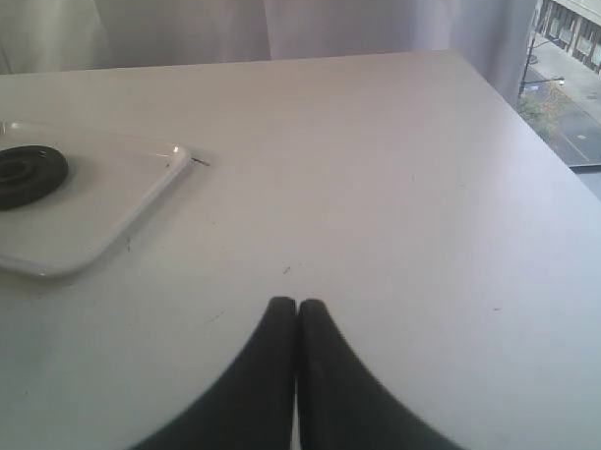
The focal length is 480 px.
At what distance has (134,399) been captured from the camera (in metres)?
0.274

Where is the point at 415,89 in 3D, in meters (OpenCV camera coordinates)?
(0.134, -0.158, 0.561)

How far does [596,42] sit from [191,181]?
2.388m

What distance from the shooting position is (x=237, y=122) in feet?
1.735

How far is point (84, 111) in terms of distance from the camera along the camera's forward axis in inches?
22.81

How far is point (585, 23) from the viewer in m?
2.216

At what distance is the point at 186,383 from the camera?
10.98 inches

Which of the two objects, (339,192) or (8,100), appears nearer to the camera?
(339,192)

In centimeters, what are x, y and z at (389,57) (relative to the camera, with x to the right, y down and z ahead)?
(11.9, -22.6, 64.7)

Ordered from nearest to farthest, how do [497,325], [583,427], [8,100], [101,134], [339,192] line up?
1. [583,427]
2. [497,325]
3. [339,192]
4. [101,134]
5. [8,100]

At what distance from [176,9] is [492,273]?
1.900ft

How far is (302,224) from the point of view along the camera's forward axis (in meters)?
0.382

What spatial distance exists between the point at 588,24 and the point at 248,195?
7.910 feet

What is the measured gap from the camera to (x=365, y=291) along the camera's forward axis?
1.058ft

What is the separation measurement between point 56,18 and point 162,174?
41.3 cm

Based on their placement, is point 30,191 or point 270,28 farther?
point 270,28

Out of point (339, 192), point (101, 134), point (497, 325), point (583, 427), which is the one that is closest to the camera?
point (583, 427)

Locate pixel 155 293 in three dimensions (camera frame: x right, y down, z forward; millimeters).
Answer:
(-99, 47, 336)

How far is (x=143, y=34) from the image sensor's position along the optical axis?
704 mm

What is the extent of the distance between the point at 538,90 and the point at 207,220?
226.8 cm

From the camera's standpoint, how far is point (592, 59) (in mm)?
2219

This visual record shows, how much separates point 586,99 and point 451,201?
2148mm

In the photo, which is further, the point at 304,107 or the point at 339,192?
the point at 304,107
